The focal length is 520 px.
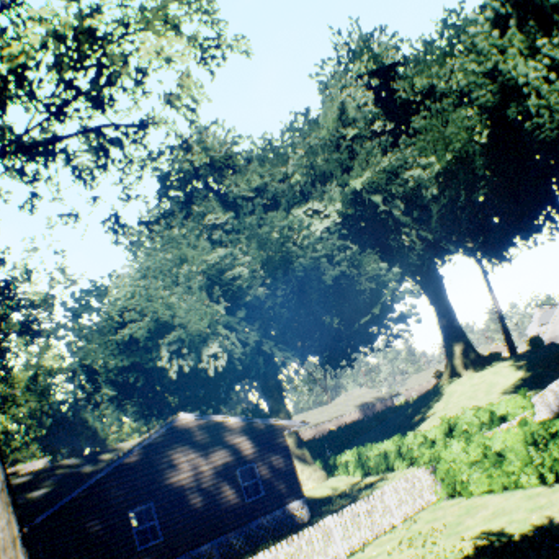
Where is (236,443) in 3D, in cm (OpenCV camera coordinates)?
(-196, 791, 2522)

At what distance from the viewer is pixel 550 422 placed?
15.1 meters

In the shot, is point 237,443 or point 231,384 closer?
point 237,443

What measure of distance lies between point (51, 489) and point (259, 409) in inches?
1210

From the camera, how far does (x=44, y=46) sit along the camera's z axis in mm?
12388

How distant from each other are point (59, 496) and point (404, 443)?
17619 mm

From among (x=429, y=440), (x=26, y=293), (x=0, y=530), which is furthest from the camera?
(x=26, y=293)

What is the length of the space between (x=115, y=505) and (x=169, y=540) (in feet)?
8.73

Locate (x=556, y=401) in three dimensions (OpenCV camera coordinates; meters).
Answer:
(13.62, 5.98, 23.81)

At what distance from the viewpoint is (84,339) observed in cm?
4005

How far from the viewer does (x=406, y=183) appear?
4156 centimetres

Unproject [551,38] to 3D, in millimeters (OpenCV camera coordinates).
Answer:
(10878, -9603, 20025)

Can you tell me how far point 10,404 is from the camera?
38186mm

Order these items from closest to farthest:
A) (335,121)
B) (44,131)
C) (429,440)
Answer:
(44,131)
(429,440)
(335,121)

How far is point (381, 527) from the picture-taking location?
641 inches

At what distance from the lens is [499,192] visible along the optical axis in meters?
38.5

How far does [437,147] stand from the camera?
3274 centimetres

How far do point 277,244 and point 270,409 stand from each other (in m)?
15.3

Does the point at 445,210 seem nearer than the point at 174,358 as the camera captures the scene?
No

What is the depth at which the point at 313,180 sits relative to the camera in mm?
35709

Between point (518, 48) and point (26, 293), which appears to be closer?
point (518, 48)

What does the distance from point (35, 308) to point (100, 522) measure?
2528 centimetres

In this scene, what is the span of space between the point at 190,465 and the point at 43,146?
1475cm
